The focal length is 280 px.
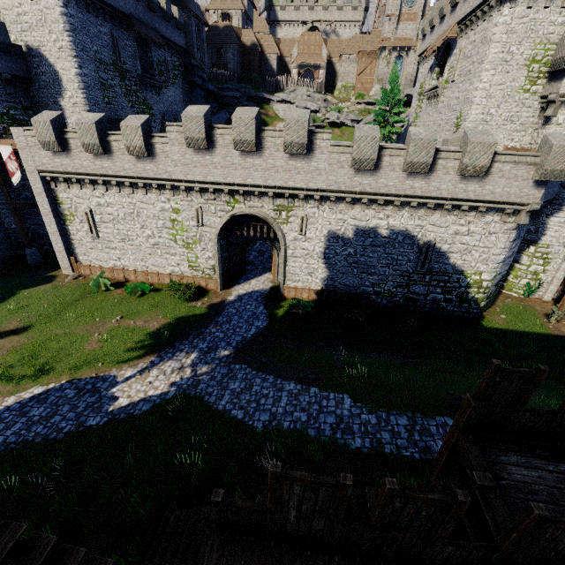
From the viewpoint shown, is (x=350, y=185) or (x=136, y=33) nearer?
(x=350, y=185)

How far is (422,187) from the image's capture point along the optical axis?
16812 mm

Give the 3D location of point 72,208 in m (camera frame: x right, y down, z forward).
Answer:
(-15.81, -5.56, 21.30)

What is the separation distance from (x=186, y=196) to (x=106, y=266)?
9998 mm

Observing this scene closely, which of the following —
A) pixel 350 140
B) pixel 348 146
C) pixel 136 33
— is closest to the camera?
pixel 348 146

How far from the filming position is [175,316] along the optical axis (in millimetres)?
19406

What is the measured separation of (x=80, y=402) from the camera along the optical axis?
13.2 meters

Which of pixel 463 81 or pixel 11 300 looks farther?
pixel 463 81

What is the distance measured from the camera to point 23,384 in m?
13.9

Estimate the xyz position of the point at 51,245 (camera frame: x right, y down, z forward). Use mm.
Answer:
(-22409, -3556, 27422)

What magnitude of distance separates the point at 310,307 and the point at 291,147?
34.2 feet

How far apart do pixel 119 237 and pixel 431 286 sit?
23605 mm

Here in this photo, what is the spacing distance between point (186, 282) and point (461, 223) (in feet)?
64.1

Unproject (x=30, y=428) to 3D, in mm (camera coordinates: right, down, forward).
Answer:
(-10685, 6194, 11977)

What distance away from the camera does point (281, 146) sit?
55.2ft

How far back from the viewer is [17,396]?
13.3m

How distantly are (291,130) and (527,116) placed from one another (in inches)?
732

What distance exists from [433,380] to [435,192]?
10.7 m

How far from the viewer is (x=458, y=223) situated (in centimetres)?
1795

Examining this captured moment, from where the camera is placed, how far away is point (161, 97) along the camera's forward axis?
3338 cm

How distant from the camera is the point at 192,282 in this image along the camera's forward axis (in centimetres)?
2256

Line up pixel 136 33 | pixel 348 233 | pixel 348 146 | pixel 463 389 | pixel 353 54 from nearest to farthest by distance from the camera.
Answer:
pixel 463 389
pixel 348 146
pixel 348 233
pixel 136 33
pixel 353 54

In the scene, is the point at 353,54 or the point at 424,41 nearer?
the point at 424,41
